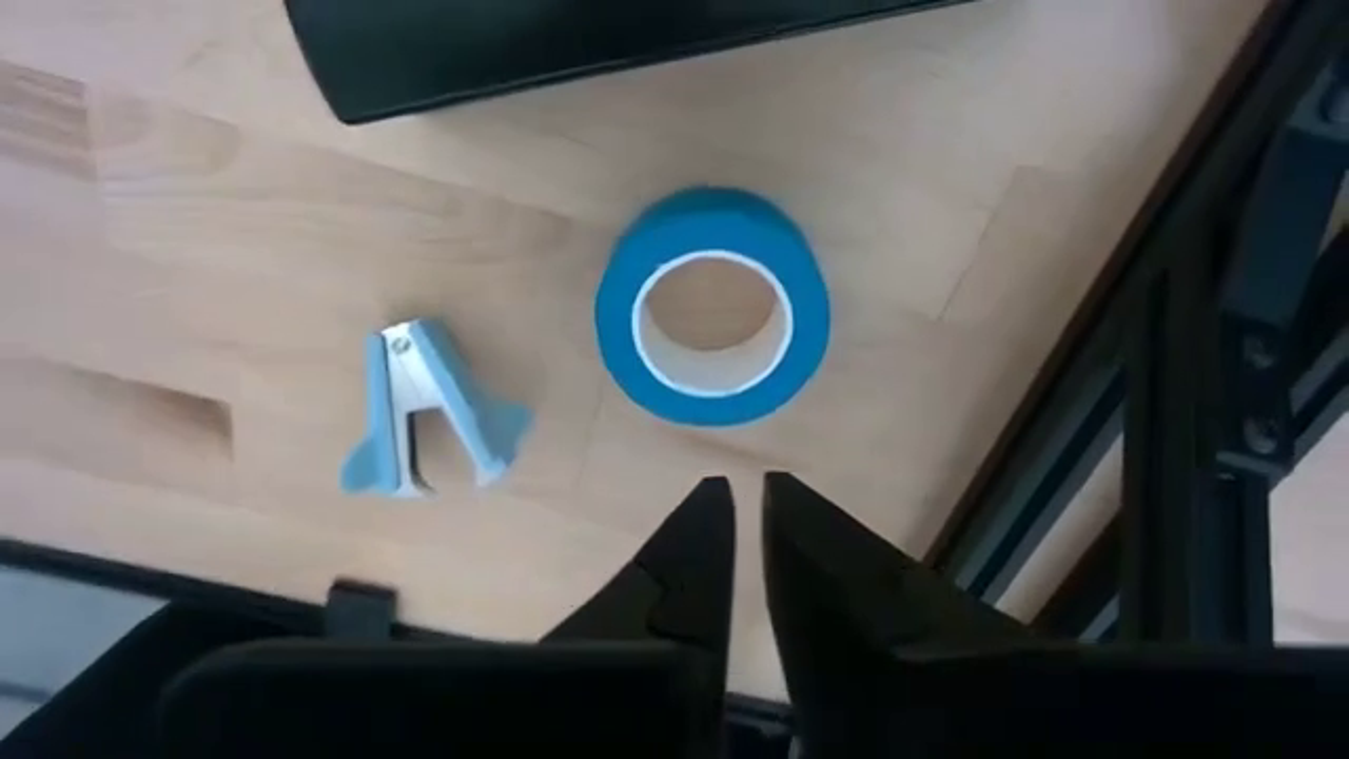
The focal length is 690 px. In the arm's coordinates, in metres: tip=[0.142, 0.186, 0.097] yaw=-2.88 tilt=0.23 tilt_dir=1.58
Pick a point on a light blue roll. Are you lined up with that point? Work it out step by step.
Light blue roll: at (709, 388)
Where the gripper would land: (736, 251)
Error right in the picture ≈ -0.006 m
Error up in the picture ≈ -0.031 m
Picture right, in the arm's axes = (cos(yaw), sin(yaw)) = (cos(-2.88), sin(-2.88)) = (-0.966, -0.259)
Picture up, in the arm's axes = (-sin(yaw), cos(yaw)) = (0.259, -0.966)
Move = error right × picture right + error up × picture up = -0.006 × (-0.966, -0.259) + (-0.031) × (0.259, -0.966) = (-0.002, 0.032) m
Target = tip + move = (0.142, 0.186) + (-0.002, 0.032) = (0.140, 0.218) m
Distance to move = √((-0.002)² + 0.032²) = 0.032 m
Lined up (within 0.02 m)? 0.032 ≥ 0.02, so no
